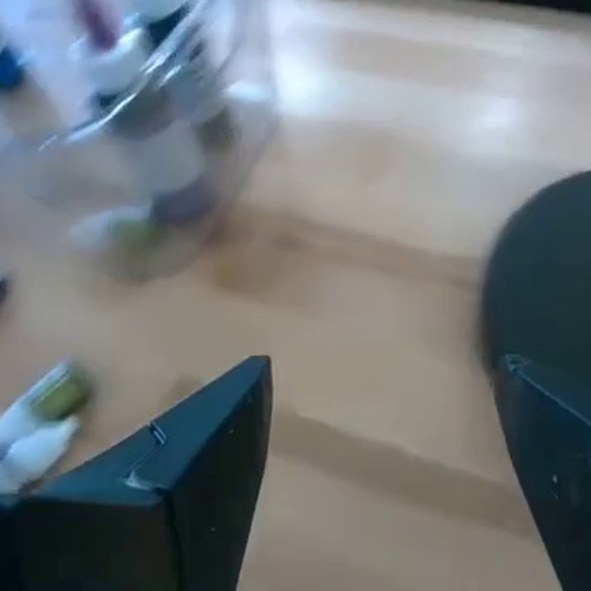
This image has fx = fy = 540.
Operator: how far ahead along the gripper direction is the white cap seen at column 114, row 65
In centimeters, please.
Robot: Around 14.0 centimetres
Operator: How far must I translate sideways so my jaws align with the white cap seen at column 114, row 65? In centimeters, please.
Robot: Left by 10.5 centimetres
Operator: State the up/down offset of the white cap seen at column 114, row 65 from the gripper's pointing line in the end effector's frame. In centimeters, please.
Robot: Up by 6.8 centimetres
